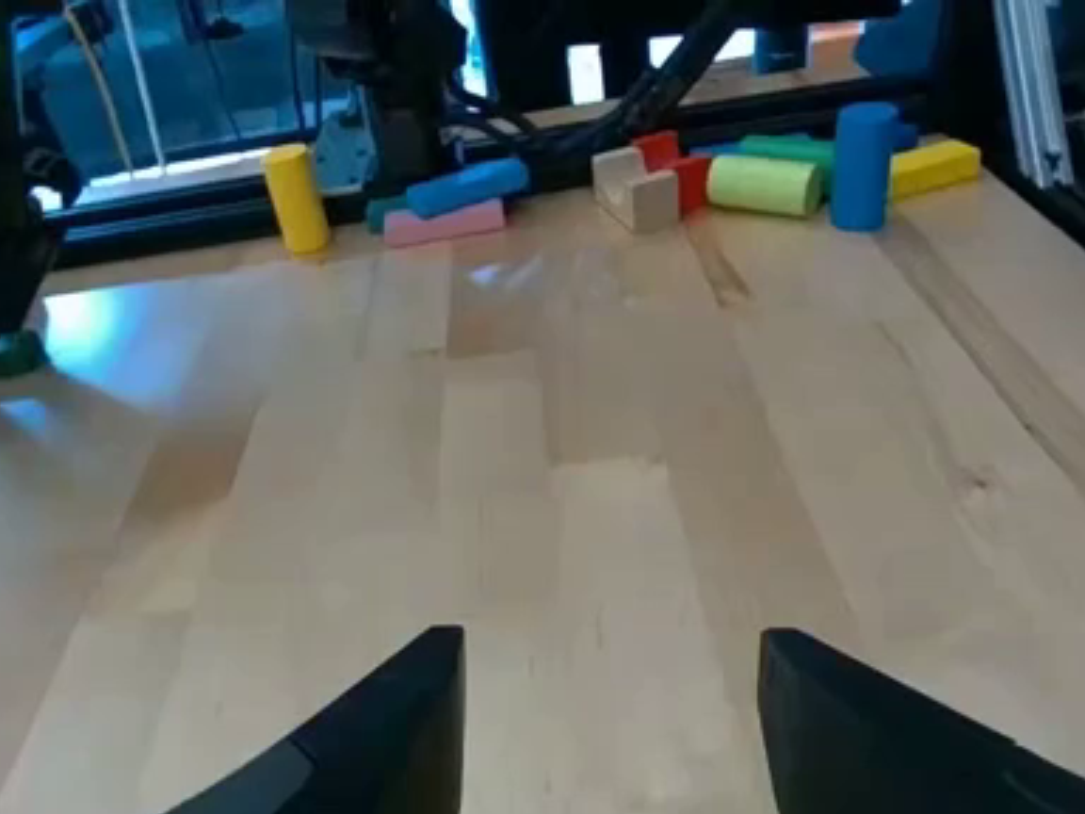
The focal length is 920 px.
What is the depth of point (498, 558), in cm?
33.8
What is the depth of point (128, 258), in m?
0.621
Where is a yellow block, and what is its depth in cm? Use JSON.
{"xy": [939, 165], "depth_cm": 51.4}
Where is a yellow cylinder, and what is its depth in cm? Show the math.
Pixel: (286, 165)
Opposite edges: (282, 148), (309, 252)
Size in the image = sqrt((309 - 282)**2 + (252 - 148)**2) = 107 px
Real size ~ 6.3 cm
Distance = focal length * real size / size in the image = 920 * 6.3 / 107 = 54.2 cm
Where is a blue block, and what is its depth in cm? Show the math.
Pixel: (493, 179)
Opposite edges: (411, 203), (528, 169)
Size in the image = sqrt((528 - 411)**2 + (203 - 169)**2) = 122 px
Real size ~ 7.6 cm
Distance = focal length * real size / size in the image = 920 * 7.6 / 122 = 57.3 cm
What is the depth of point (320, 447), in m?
0.411
